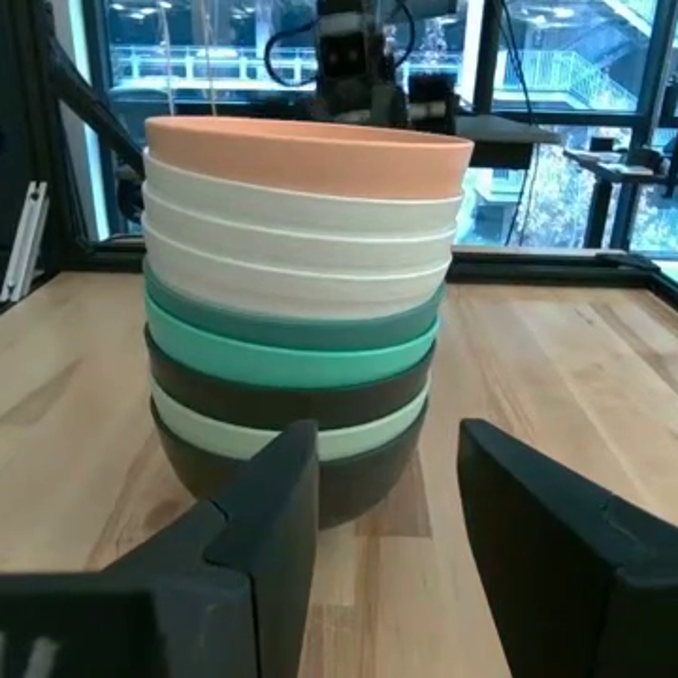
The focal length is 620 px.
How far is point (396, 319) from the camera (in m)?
0.259
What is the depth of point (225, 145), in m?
0.224
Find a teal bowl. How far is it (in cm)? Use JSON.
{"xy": [247, 364], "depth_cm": 25.5}
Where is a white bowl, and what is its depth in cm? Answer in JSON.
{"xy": [243, 204], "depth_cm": 22.9}
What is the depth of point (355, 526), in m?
0.354
